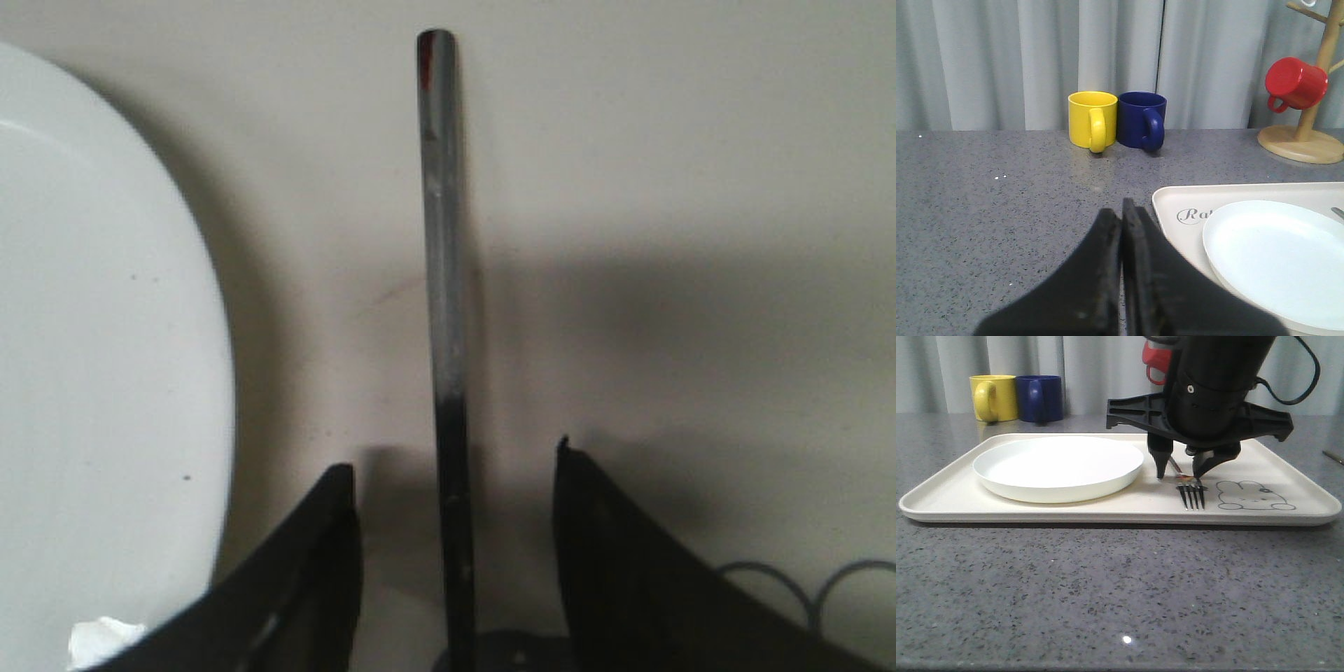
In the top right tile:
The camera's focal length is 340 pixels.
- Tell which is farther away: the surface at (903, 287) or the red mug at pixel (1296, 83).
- The red mug at pixel (1296, 83).
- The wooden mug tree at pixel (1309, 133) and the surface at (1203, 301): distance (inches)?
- 26.2 inches.
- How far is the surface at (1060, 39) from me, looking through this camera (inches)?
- 24.8 inches.
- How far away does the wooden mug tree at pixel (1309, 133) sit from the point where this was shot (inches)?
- 25.1 inches.
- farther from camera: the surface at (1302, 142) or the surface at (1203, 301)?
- The surface at (1302, 142).
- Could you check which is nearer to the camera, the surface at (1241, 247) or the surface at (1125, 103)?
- The surface at (1241, 247).
